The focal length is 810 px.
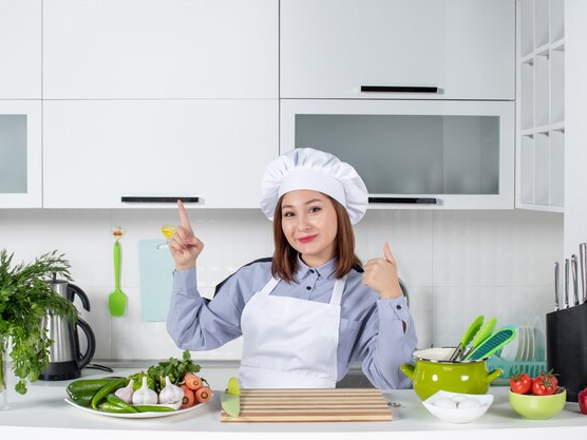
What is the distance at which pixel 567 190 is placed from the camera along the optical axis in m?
2.30

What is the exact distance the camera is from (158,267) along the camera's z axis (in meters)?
3.16

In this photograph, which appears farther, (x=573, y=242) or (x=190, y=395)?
(x=573, y=242)

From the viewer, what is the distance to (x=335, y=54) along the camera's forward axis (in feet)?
9.07

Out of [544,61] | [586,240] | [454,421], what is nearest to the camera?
[454,421]

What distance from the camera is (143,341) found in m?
3.17

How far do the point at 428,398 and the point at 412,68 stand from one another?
4.70 feet

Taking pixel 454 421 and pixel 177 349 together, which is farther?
pixel 177 349

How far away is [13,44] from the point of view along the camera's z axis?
2738mm

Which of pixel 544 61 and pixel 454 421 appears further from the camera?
pixel 544 61

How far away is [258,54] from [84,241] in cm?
103

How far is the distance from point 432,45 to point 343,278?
1.02 meters

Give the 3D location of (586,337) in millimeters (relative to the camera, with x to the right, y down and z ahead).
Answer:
(661, 264, 1827)

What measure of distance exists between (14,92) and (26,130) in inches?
5.3

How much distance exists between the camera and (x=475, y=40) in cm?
282

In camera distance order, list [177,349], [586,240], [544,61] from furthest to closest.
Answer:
[177,349] → [544,61] → [586,240]

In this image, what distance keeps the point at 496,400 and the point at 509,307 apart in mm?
1503

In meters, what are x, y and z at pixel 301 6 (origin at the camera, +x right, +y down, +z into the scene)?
(0.03, -0.73, 2.75)

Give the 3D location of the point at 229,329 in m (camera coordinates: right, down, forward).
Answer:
(-0.18, 0.32, 2.31)

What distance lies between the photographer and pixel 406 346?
1.91m

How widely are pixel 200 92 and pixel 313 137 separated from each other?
1.37 ft

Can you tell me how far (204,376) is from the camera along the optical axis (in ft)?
9.77

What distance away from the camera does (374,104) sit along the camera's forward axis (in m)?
2.78
